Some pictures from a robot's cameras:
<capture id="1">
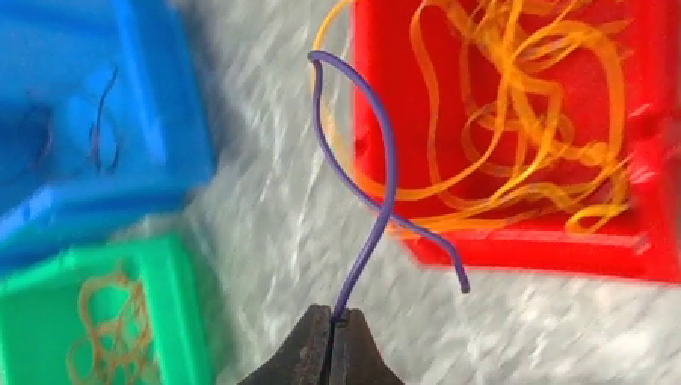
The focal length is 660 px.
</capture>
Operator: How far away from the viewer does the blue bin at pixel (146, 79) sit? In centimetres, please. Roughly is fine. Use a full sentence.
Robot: Relative to the camera, the blue bin at pixel (146, 79) sits at a depth of 41 cm.
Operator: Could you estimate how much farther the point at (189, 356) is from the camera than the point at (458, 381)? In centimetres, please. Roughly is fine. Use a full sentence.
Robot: The extra depth of the point at (189, 356) over the point at (458, 381) is 9 cm.
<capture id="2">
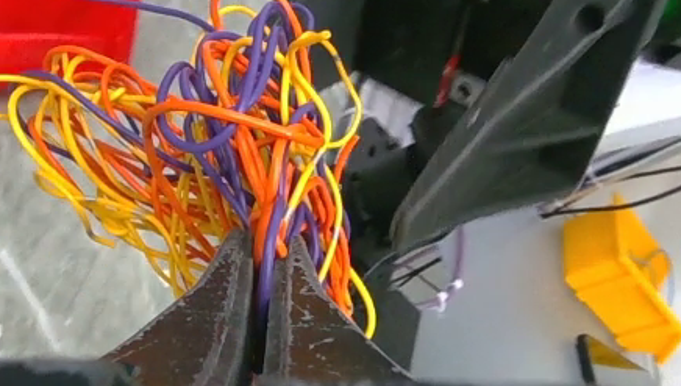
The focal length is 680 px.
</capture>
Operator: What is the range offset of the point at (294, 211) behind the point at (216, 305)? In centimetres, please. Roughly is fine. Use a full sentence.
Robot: Subtracting the depth of the point at (216, 305) from that of the point at (294, 211) gives 4 cm.
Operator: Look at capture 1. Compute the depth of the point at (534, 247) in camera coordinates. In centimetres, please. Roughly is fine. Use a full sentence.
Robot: The camera's distance to the point at (534, 247) comes out to 26 cm.
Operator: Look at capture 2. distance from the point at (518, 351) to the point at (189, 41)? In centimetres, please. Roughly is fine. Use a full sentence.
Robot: The point at (518, 351) and the point at (189, 41) are 42 cm apart.
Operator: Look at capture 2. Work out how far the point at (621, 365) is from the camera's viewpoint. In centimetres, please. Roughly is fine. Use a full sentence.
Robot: The range from the camera to the point at (621, 365) is 80 cm.
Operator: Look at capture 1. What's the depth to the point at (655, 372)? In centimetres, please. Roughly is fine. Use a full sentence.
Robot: The z-distance from the camera to the point at (655, 372) is 27 cm.
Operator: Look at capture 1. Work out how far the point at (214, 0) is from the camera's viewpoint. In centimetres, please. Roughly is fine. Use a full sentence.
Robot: The camera's distance to the point at (214, 0) comes out to 45 cm.
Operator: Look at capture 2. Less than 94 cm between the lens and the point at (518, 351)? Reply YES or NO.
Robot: YES
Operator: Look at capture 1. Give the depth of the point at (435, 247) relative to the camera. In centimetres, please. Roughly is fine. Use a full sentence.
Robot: Relative to the camera, the point at (435, 247) sits at a depth of 29 cm.
